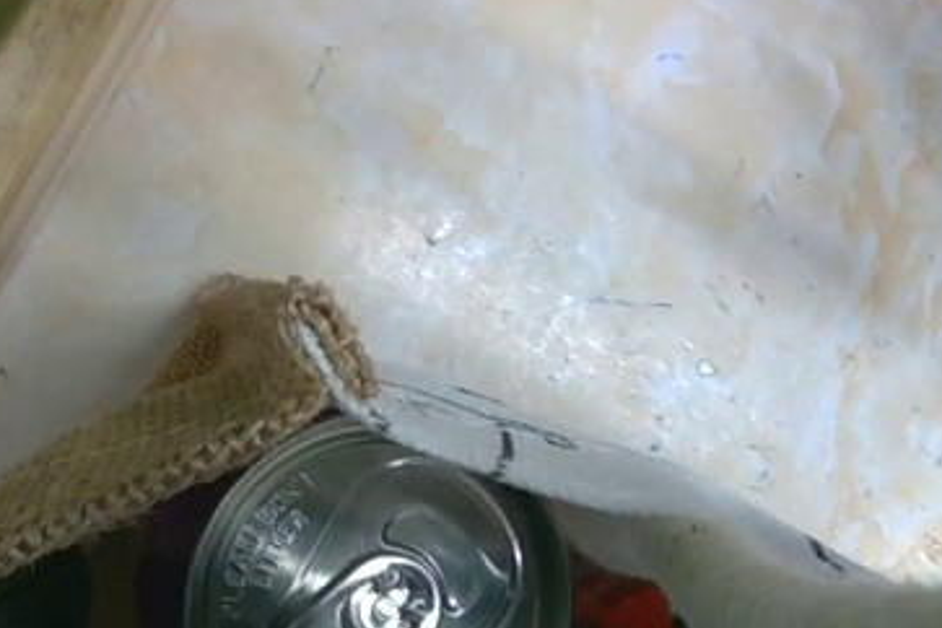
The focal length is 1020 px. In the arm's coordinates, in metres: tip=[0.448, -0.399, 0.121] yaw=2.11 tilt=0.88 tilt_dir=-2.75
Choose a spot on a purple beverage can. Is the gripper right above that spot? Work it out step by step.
Purple beverage can: pixel (351, 603)
Spot straight below the gripper: (380, 572)
Offset right in the image ~ -0.006 m
Offset up in the image ~ -0.002 m
Image right, in the arm's axes = (cos(yaw), sin(yaw)) = (cos(2.11), sin(2.11)) = (-0.513, 0.858)
Image up, in the arm's axes = (-sin(yaw), cos(yaw)) = (-0.858, -0.513)
Move = offset right * image right + offset up * image up = -0.006 * (-0.513, 0.858) + (-0.002) * (-0.858, -0.513) = (0.005, -0.004) m
New position = tip + move = (0.448, -0.399) + (0.005, -0.004) = (0.453, -0.403) m
Distance to move = sqrt(0.005**2 + (-0.004)**2) = 0.006 m
Lined up (within 0.02 m)? 0.006 < 0.02, so yes
